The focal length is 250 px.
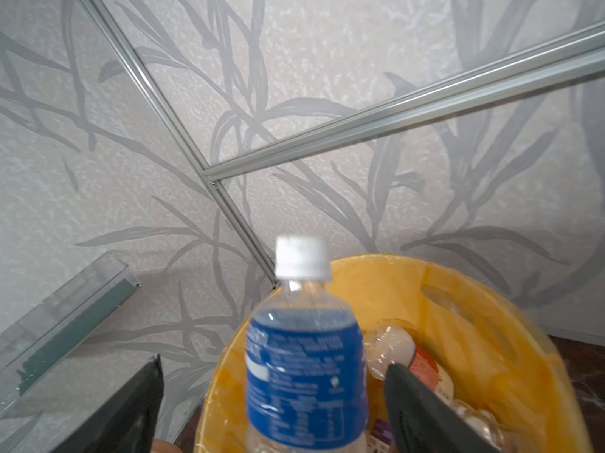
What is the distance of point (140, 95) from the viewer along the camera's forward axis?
57.6 cm

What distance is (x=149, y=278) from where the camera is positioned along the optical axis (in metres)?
0.596

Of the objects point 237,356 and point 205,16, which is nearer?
point 237,356

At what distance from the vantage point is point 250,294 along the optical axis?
82.1 centimetres

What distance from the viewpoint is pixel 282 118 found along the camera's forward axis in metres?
0.470

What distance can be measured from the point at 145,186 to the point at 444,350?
652 mm

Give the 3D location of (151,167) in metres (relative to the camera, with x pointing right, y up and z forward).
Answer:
(-0.381, 0.139, 0.598)

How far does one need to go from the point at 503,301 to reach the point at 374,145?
280 millimetres

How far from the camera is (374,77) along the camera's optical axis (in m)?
0.358

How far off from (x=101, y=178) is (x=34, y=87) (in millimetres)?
189

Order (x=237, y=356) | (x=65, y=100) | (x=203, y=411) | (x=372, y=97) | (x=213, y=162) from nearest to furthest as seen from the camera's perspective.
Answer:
1. (x=203, y=411)
2. (x=237, y=356)
3. (x=372, y=97)
4. (x=65, y=100)
5. (x=213, y=162)

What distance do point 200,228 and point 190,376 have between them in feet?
1.265

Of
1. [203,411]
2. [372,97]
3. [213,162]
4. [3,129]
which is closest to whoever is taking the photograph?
[203,411]

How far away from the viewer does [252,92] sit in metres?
0.466

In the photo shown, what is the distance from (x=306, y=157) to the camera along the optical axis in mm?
501

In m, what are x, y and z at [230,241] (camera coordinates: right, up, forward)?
(-0.228, -0.045, 0.769)

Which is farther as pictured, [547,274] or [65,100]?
[65,100]

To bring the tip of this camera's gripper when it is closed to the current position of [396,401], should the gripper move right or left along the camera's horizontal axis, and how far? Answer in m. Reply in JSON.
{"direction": "right", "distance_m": 0.044}

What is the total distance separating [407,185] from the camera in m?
0.436

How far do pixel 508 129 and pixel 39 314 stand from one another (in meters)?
0.807

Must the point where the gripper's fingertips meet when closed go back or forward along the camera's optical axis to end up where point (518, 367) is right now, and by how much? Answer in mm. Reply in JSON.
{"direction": "forward", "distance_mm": 108}

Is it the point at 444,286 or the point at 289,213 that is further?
the point at 289,213

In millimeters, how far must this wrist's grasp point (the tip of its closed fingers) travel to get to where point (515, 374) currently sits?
210

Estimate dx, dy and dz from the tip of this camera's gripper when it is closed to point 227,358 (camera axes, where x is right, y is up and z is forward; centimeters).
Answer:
(-6.9, -8.2, 17.3)

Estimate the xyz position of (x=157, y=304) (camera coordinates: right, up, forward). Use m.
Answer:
(-0.372, -0.189, 0.611)

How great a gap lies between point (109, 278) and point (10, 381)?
0.744 ft

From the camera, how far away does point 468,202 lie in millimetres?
407
